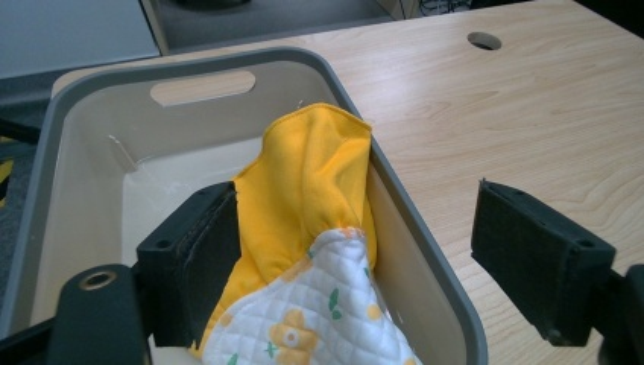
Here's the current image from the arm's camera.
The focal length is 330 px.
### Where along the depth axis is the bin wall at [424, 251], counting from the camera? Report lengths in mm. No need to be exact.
173

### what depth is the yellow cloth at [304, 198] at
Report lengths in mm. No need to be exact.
173

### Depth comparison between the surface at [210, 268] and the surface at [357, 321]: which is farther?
surface at [357, 321]

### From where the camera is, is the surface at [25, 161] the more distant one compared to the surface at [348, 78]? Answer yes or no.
Yes

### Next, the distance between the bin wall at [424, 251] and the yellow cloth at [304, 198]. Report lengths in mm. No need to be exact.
69

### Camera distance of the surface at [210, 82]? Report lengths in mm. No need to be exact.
333

